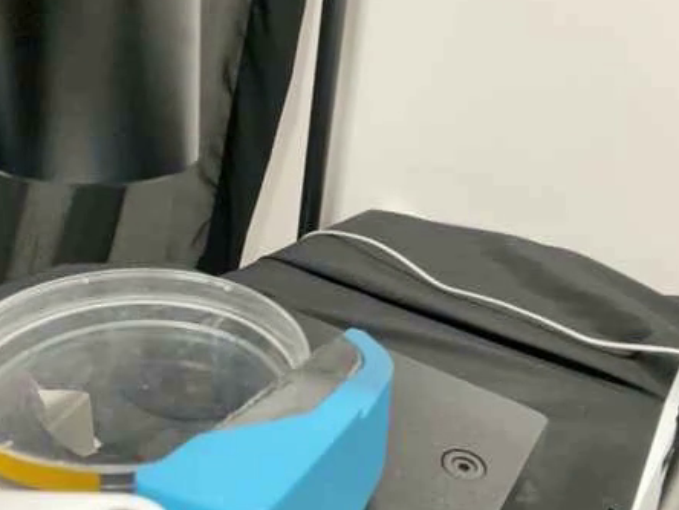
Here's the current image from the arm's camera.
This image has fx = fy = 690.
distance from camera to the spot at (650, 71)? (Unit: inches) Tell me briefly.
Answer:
32.7 inches, roughly.
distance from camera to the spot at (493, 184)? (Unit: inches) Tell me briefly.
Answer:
38.4 inches, roughly.
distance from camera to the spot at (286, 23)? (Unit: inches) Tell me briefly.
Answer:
40.2 inches, roughly.
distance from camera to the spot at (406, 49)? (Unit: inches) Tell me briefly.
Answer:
38.6 inches, roughly.
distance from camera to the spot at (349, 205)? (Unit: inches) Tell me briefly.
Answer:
43.9 inches, roughly.
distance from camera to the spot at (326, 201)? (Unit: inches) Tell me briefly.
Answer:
44.6 inches, roughly.
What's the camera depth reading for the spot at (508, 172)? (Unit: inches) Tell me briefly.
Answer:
The spot at (508, 172) sits about 37.7 inches away.
